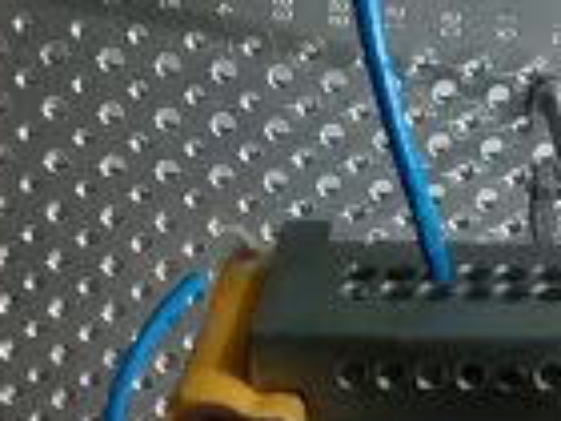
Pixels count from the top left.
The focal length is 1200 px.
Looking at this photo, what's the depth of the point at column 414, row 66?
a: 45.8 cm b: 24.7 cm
a: 45.8 cm

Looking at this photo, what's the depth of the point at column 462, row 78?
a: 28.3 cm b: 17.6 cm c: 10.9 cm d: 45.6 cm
d: 45.6 cm

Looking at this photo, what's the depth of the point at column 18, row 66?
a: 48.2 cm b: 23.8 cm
a: 48.2 cm

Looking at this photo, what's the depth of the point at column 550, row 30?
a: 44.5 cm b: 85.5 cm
a: 44.5 cm

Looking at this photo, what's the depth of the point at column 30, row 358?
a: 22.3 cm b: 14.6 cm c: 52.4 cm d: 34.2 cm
c: 52.4 cm

